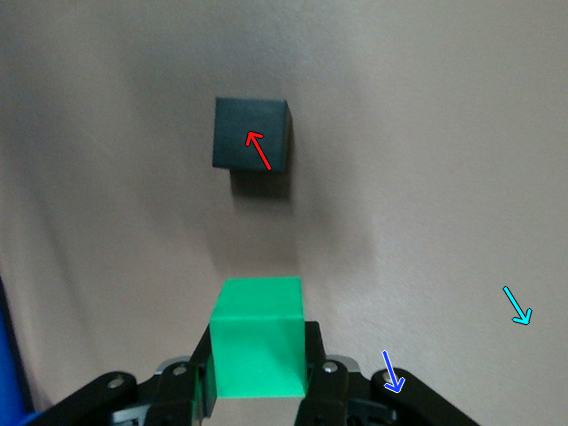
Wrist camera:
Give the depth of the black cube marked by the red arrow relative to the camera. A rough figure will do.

16 cm

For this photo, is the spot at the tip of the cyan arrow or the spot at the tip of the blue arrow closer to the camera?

the spot at the tip of the blue arrow

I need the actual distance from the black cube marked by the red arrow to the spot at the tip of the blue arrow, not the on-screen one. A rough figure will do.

12 cm

